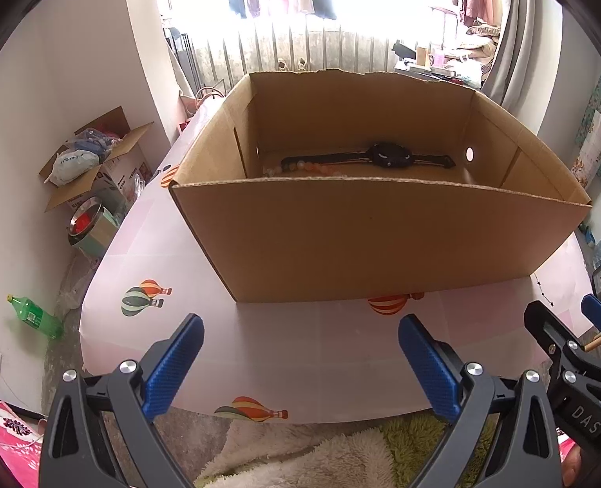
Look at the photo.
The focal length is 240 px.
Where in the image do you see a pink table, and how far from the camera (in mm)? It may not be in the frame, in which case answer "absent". (298,348), 153 millimetres
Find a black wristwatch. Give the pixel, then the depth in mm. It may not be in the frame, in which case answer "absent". (388,157), 259 millimetres
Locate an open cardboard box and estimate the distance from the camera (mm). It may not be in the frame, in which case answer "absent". (377,239), 115 millimetres
